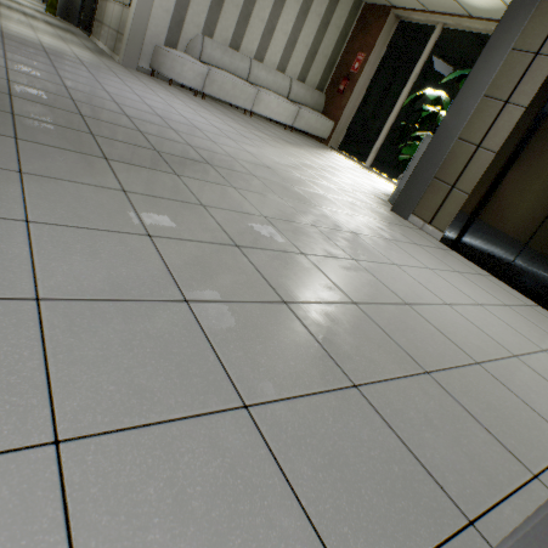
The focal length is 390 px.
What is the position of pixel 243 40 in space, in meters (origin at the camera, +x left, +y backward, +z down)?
(0.68, -8.22, -5.10)

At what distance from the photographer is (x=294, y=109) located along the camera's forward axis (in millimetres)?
8864

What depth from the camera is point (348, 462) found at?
45.1 inches

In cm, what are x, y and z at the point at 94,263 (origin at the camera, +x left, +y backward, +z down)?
(68, -144, -4)

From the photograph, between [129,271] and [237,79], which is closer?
[129,271]

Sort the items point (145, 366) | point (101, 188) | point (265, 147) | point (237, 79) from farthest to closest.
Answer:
point (237, 79) → point (265, 147) → point (101, 188) → point (145, 366)

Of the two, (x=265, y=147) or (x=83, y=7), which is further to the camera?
(x=83, y=7)

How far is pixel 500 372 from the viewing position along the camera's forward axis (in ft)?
7.00

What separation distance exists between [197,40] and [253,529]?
8.70m

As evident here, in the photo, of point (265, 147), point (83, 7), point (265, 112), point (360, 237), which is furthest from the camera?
point (83, 7)

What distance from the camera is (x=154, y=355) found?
3.85 ft

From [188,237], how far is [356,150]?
27.2 ft

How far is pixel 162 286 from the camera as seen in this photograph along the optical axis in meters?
1.50

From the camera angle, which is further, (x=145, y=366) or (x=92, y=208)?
(x=92, y=208)

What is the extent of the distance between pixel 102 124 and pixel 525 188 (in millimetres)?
4189

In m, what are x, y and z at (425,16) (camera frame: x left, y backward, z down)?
(-3.11, -7.89, -5.31)

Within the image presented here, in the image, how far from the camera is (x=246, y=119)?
773cm

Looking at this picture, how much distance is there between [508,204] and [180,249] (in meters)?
3.89

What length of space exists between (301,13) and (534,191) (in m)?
7.02

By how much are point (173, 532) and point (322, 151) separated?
27.3 feet

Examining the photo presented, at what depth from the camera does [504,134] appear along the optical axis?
13.8 ft

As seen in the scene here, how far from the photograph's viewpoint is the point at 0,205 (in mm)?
1497

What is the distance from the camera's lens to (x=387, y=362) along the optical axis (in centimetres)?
172
